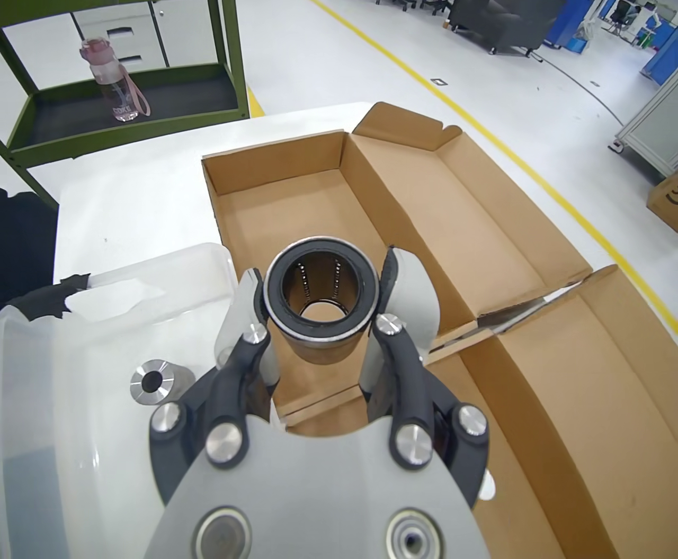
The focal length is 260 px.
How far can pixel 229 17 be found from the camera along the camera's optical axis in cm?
55.3

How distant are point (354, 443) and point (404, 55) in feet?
9.531

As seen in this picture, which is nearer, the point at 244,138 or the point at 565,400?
the point at 565,400

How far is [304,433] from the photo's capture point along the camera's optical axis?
24.3cm

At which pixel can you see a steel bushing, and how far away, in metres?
[152, 381], 0.216 metres

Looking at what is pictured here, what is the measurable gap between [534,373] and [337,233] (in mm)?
273

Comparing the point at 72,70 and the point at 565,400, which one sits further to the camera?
the point at 72,70

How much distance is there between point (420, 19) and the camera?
9.044 feet

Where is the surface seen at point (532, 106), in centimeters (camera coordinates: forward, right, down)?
(192.0, 167.0, -133.3)

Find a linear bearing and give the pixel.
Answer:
[322, 323]

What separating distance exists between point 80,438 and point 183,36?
185.7 cm

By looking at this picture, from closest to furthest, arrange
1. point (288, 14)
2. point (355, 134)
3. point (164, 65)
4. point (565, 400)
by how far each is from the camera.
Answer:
point (565, 400) < point (355, 134) < point (164, 65) < point (288, 14)

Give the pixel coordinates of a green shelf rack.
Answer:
[177,126]

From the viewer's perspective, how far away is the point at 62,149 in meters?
0.631

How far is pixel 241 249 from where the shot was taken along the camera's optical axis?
33.8 cm

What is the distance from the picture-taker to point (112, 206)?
1.195 feet

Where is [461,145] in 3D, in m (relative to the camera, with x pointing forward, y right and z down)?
(0.445, 0.240, -0.223)

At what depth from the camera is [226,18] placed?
555mm

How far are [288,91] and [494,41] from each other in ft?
7.724

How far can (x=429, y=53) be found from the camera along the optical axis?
2220mm

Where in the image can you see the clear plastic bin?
(63, 402)
